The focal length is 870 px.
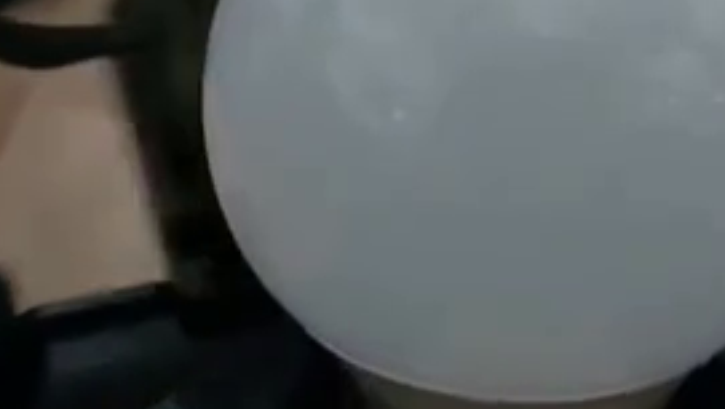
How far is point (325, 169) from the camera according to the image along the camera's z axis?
0.223 ft

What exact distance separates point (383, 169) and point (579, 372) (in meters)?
0.021

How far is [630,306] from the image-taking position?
0.210 feet

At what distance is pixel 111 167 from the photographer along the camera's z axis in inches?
12.23

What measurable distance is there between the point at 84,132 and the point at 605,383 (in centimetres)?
29.3

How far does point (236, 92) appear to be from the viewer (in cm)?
7.2

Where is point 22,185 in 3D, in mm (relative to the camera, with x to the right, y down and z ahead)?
(-113, -7, 299)

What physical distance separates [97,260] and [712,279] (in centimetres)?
22.8

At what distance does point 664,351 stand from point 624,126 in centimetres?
1.8

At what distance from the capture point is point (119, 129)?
0.333 m

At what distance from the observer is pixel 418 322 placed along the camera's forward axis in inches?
2.65

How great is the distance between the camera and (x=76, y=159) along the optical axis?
1.026 ft

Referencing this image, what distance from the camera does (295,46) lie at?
0.225 ft

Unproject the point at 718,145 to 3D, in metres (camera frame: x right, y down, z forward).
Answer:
(0.026, -0.004, 0.062)

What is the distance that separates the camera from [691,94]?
0.062 m

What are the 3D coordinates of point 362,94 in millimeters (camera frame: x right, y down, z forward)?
(0, -8, 66)
